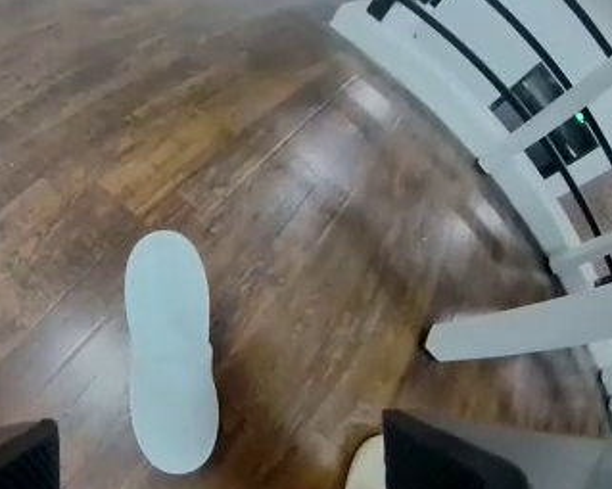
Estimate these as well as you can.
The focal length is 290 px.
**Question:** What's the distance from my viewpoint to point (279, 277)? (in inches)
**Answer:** 18.7 inches.

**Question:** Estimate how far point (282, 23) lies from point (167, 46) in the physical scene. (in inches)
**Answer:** 17.6 inches.

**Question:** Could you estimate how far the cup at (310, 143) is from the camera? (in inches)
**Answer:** No cup in view, so I can't say.

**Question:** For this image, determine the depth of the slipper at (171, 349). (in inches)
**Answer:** 13.0 inches.

